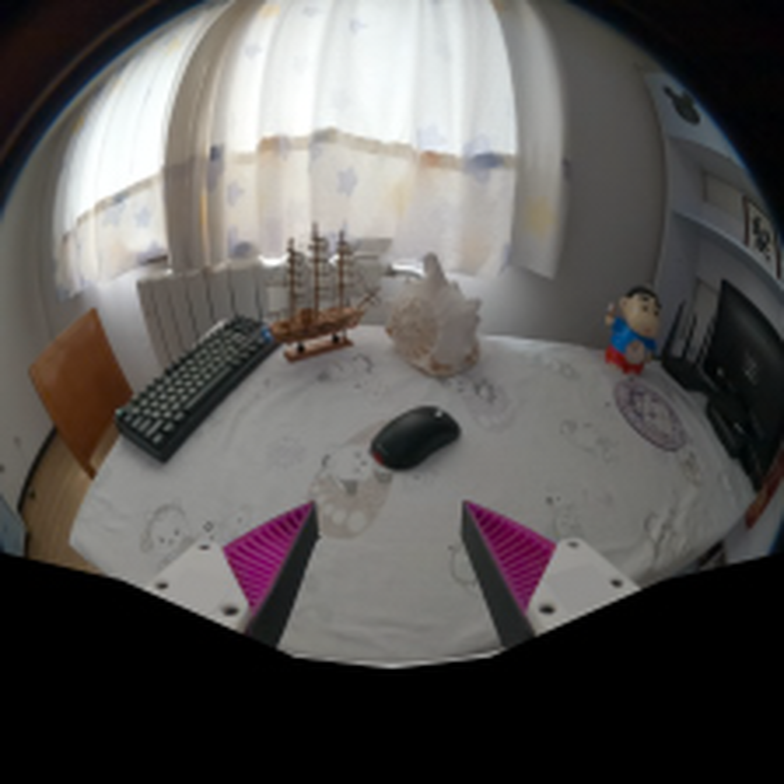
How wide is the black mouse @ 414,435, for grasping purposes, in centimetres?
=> Best guess: 5.6 centimetres.
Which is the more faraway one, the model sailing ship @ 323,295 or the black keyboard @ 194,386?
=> The model sailing ship is the farther one.
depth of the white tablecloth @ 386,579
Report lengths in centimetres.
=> Close to 24.9 centimetres.
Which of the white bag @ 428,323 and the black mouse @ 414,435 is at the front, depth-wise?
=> It's the black mouse.
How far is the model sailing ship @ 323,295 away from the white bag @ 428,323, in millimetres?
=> Somewhere around 185 millimetres.
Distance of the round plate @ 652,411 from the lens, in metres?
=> That's 0.481 metres.
